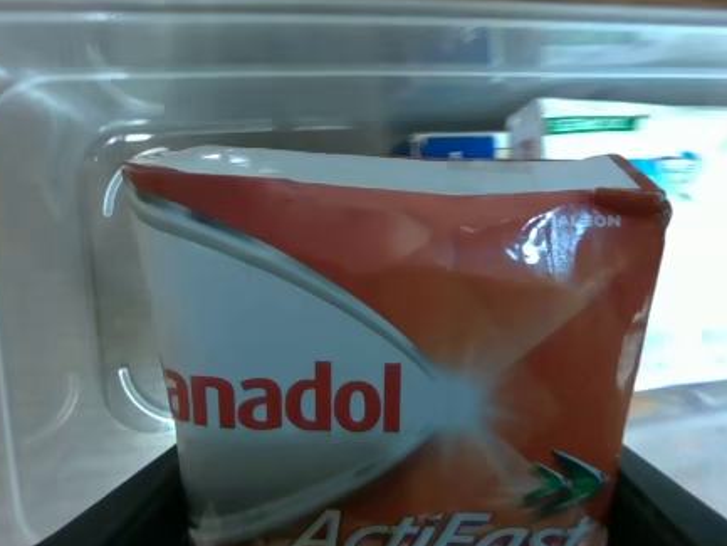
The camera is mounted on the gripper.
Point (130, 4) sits 9.6cm from the camera.
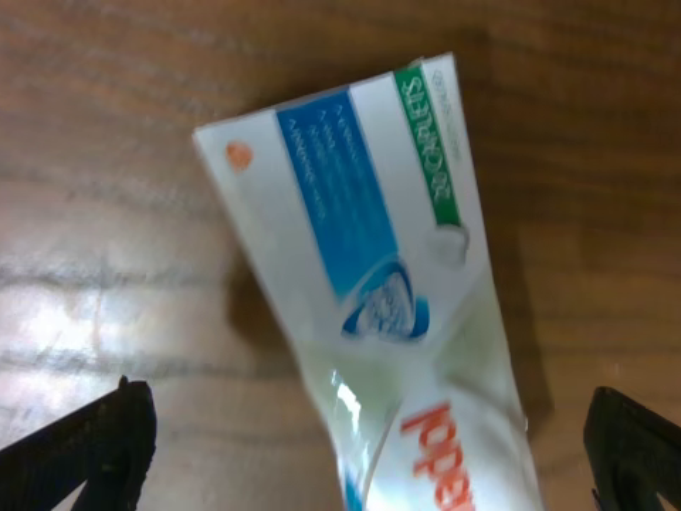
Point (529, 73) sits 11.2cm from the camera.
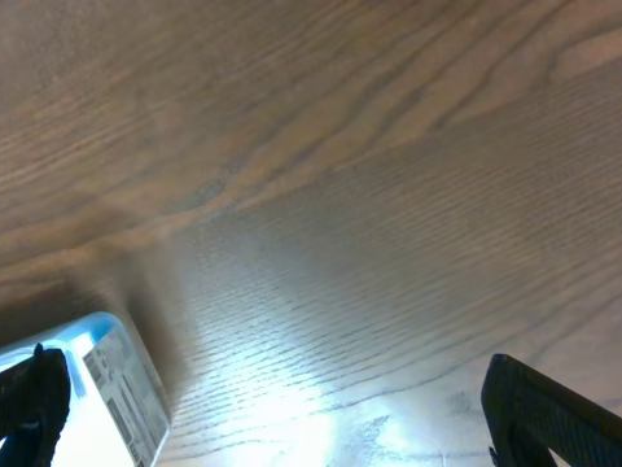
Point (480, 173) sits 28.7cm from the camera.
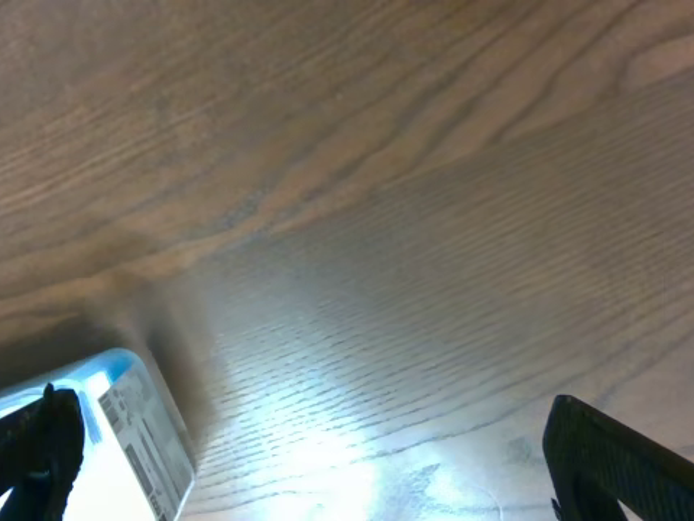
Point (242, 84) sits 27.8cm from the camera.
